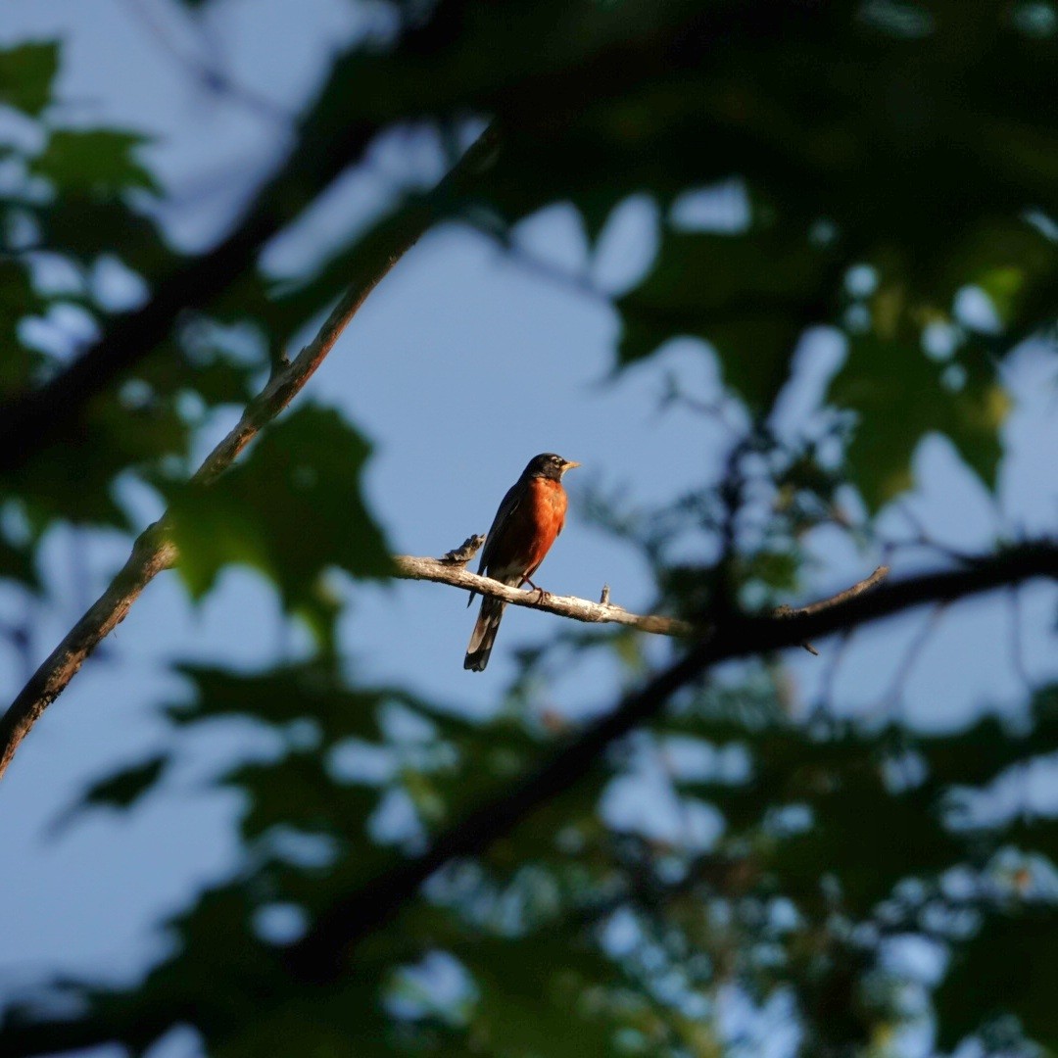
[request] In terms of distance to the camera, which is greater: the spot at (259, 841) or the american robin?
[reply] the american robin
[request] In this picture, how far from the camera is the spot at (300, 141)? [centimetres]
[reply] 86.0 centimeters
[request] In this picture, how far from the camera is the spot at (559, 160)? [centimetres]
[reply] 87.3 centimeters
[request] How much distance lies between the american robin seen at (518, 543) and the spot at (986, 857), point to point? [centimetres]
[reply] 125.7 centimeters
